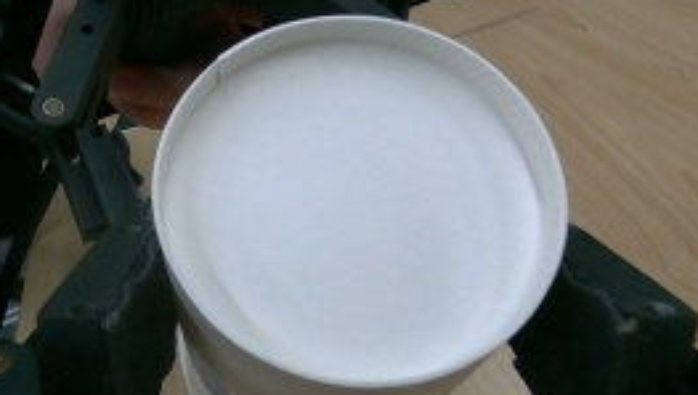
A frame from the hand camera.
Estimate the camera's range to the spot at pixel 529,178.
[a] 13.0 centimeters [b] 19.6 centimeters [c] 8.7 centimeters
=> c
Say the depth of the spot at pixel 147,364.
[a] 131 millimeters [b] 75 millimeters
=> b
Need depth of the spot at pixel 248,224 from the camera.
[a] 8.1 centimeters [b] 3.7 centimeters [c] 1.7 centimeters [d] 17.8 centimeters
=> a
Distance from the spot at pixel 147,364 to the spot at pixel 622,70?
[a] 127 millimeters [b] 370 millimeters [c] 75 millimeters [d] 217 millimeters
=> b
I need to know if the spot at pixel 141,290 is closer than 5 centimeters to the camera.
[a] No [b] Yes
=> a
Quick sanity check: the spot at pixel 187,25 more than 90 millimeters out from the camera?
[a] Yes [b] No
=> a
